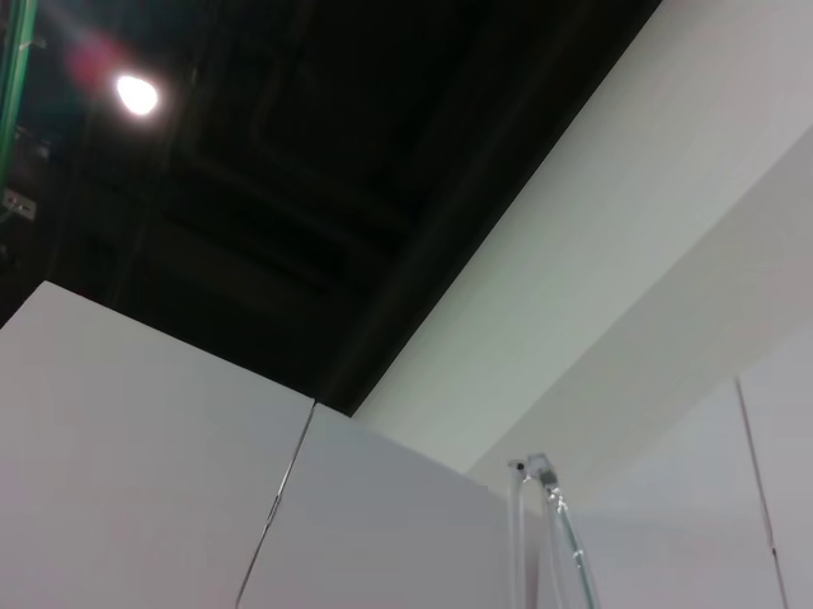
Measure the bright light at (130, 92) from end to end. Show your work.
True size ≈ 17.8 cm
Edges: (116, 85), (156, 105)
Apparent size = √((156 - 116)² + (105 - 85)²) = 45 px
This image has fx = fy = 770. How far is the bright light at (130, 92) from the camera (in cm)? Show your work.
Distance = focal length × true size / apparent size = 770 × 17.8 / 45 = 304.6 cm
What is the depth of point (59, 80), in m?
3.314
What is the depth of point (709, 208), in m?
1.349
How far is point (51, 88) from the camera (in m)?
3.354
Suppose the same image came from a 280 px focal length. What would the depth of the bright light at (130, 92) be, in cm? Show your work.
Distance = focal length × true size / apparent size = 280 × 17.8 / 45 = 110.8 cm
